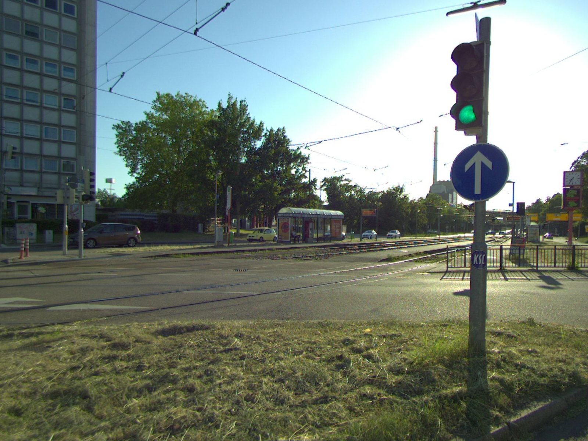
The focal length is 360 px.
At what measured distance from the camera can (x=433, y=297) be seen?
26.0 ft

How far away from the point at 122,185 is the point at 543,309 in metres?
49.3

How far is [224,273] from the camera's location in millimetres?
11301

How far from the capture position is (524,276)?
11796mm

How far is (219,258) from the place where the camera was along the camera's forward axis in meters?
15.9

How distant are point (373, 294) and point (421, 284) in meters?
2.22

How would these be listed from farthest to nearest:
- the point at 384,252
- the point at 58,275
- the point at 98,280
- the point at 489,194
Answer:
the point at 384,252 > the point at 58,275 > the point at 98,280 > the point at 489,194

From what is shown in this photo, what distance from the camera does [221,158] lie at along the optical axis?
41795 mm

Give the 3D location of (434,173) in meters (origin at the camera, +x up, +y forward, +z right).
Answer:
(0.48, 3.90, 1.50)

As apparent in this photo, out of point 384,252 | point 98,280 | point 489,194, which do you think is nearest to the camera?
point 489,194

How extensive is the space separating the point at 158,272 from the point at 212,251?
808 cm

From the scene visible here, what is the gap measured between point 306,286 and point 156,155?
142ft

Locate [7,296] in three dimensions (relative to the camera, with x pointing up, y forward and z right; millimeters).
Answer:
(-1480, 7258, -5792)

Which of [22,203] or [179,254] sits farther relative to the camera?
[22,203]

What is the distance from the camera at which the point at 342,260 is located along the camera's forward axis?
634 inches

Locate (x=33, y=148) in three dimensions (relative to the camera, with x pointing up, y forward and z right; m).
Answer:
(6.40, 33.42, -24.16)

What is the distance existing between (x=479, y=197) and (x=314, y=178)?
157 feet

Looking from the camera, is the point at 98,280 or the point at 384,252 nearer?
the point at 98,280

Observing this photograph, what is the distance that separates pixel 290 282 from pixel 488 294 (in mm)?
4850

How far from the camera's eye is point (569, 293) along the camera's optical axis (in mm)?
8615

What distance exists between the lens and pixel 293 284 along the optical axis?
376 inches

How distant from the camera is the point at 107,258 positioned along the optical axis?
15.0 metres
